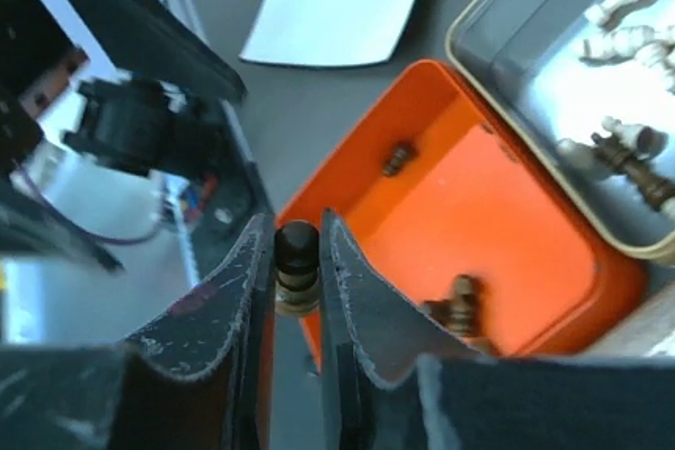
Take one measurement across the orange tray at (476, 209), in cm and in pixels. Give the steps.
True size ≈ 19.7 cm
Edges: (351, 134), (589, 342)
Size in pixels = sqrt((589 - 351)^2 + (342 - 134)^2) = 316 px
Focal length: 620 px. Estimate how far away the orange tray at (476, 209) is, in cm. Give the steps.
Depth = focal length * true size / size in pixels = 620 * 19.7 / 316 = 38.7 cm
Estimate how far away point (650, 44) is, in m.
0.327
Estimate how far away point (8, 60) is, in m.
0.243
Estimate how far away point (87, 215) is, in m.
0.849
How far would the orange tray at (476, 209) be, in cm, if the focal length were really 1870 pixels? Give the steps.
Depth = focal length * true size / size in pixels = 1870 * 19.7 / 316 = 116.6 cm
